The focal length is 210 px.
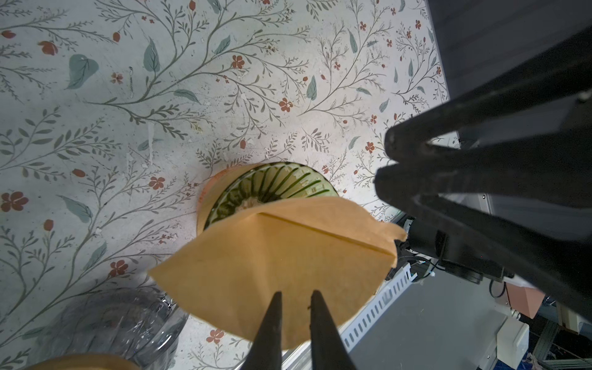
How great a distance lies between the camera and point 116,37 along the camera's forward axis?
204 mm

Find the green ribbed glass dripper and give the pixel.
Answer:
[275, 182]

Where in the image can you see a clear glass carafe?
(112, 320)

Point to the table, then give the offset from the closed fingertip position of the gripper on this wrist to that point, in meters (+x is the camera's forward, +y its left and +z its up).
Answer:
[160,96], offset (0.128, 0.144, 0.140)

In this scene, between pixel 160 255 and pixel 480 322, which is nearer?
pixel 160 255

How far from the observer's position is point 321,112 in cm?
31.2

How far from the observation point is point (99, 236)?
20.4 cm

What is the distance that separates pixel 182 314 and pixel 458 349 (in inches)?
25.57

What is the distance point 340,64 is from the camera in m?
0.324

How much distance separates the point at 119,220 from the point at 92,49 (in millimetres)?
156

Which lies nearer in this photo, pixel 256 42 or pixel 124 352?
pixel 124 352

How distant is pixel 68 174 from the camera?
0.193 metres

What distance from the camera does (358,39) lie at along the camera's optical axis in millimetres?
337

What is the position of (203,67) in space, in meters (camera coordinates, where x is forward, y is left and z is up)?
(0.240, 0.106, 0.127)

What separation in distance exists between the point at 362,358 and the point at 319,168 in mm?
321

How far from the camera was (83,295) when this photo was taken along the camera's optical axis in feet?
0.659

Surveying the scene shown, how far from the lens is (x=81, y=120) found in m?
0.196

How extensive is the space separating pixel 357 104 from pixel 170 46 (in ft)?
0.873

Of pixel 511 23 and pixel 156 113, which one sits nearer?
pixel 156 113

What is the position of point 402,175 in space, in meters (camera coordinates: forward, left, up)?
(0.073, -0.038, 0.003)
